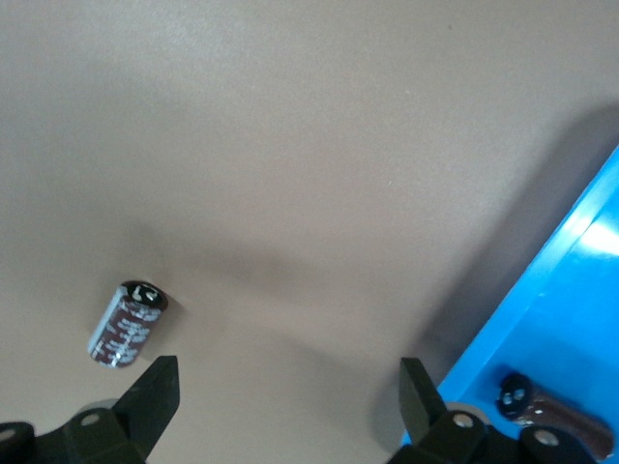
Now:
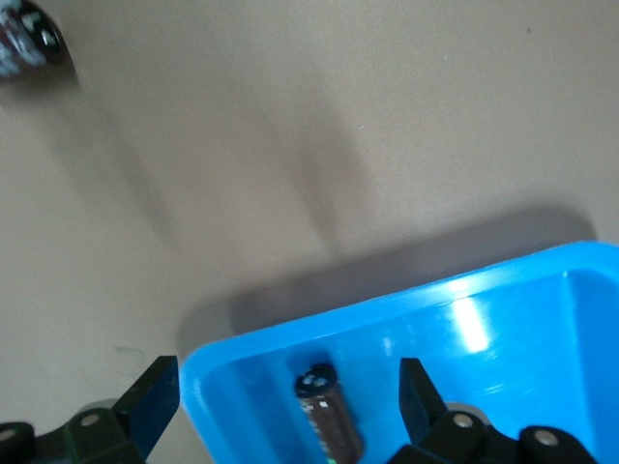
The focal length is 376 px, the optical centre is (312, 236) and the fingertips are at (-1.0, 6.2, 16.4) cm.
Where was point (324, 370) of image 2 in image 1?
[514, 381]
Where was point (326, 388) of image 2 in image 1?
[528, 396]
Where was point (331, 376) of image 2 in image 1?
[523, 382]
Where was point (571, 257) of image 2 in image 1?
out of view
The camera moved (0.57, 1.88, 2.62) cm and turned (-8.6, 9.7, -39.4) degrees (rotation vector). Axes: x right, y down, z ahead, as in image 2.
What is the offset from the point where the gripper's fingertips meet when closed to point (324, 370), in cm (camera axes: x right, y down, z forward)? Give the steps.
In image 1: (514, 381)
Lens distortion: small, but the point shifts too little to triangulate reliably
Depth ≈ 23.9 cm
Right of the camera = (x - centre x) * depth / focal length = (324 - 312) * 23.9 / 376 = 0.8 cm
Down from the camera = (y - centre y) * depth / focal length = (370 - 236) * 23.9 / 376 = 8.5 cm
From the fingertips = (right, down, depth) - fingertips = (0.8, 8.5, 23.9) - (-1.0, 6.2, 16.4) = (1.8, 2.3, 7.5) cm
Would the fingertips close on that exact spot? no
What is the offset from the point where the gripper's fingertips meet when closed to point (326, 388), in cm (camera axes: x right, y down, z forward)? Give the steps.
In image 1: (528, 396)
Lens distortion: small, but the point shifts too little to triangulate reliably
Depth ≈ 22.4 cm
Right of the camera = (x - centre x) * depth / focal length = (326 - 312) * 22.4 / 376 = 0.8 cm
Down from the camera = (y - centre y) * depth / focal length = (388 - 236) * 22.4 / 376 = 9.1 cm
From the fingertips = (right, down, depth) - fingertips = (0.8, 9.1, 22.4) - (-1.0, 6.2, 16.4) = (1.8, 2.9, 6.0) cm
Would the fingertips close on that exact spot? no
